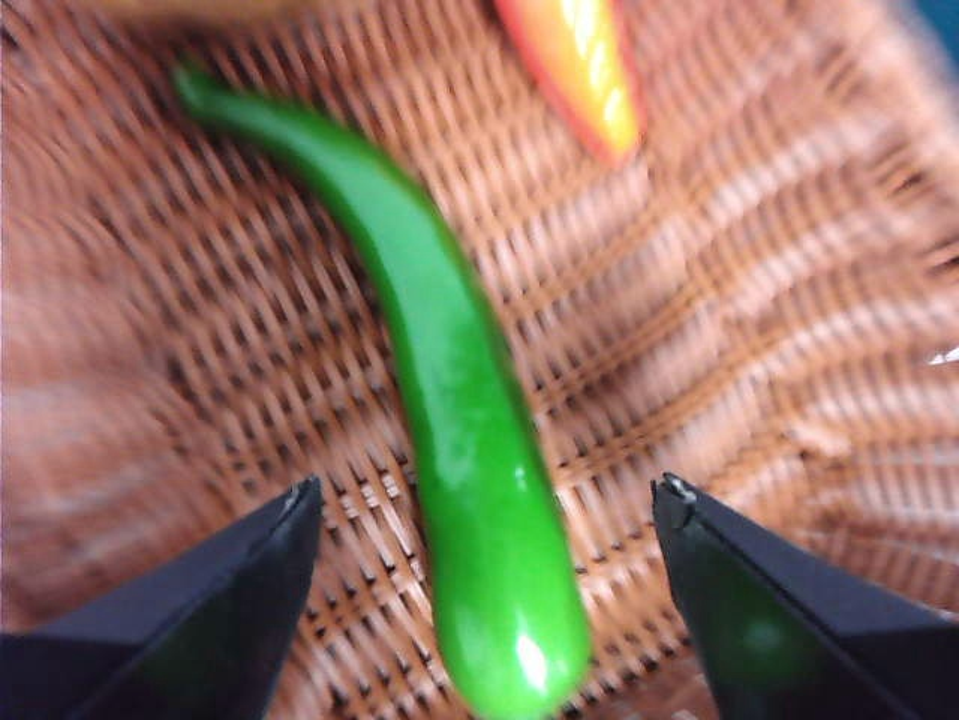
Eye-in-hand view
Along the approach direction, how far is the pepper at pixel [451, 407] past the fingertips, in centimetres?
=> roughly 1.0 cm
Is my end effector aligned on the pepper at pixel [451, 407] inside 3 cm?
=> yes
